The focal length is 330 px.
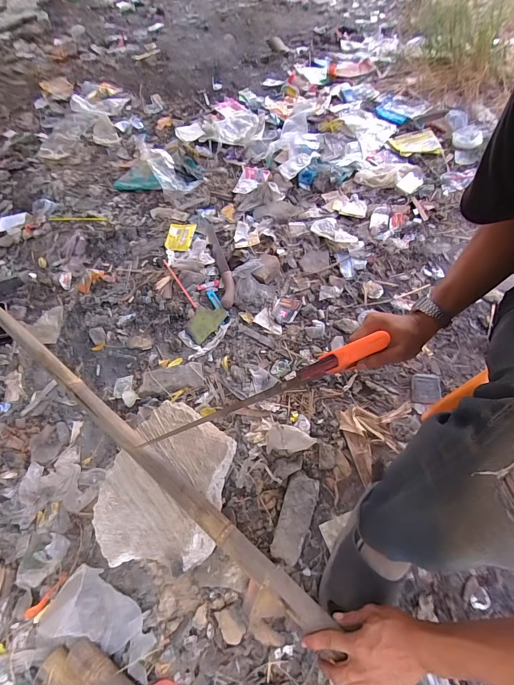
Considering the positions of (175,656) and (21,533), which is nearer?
(175,656)

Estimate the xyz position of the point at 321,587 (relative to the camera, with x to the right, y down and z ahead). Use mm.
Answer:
(115, 436, 580)

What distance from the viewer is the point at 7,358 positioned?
0.927 m

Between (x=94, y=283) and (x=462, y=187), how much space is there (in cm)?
127.9

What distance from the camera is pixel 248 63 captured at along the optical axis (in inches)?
64.53

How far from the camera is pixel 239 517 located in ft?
2.167

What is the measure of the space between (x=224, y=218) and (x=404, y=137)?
0.808 m

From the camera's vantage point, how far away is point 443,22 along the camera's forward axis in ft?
4.907

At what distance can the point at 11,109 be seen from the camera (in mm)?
1623

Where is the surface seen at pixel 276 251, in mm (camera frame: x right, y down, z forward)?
(62, -293, 1045)

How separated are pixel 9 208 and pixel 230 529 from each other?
4.594 ft

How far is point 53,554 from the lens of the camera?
665mm

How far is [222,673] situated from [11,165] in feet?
6.197

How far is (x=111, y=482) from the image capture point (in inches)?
26.26

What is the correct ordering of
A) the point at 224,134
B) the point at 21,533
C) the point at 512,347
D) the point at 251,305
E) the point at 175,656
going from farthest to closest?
the point at 224,134, the point at 251,305, the point at 21,533, the point at 175,656, the point at 512,347

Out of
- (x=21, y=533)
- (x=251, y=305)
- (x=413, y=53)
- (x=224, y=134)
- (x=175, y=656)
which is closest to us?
(x=175, y=656)

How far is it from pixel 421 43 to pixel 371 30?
1.480ft

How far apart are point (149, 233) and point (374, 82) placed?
127.2 cm

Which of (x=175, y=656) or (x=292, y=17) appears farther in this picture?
(x=292, y=17)

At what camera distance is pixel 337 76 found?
1.530 metres

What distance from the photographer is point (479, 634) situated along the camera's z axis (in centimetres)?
37.4

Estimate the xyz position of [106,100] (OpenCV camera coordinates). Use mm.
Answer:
(-719, -1152, 1550)

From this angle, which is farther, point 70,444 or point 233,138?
point 233,138
